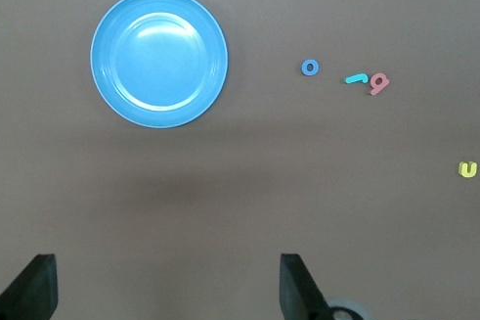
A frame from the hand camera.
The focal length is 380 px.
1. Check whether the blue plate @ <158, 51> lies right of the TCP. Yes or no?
No
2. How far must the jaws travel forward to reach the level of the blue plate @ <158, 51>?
Around 40.9 centimetres forward.
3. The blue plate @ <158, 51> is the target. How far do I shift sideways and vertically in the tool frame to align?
The gripper should go 4.2 centimetres left and 12.6 centimetres up.
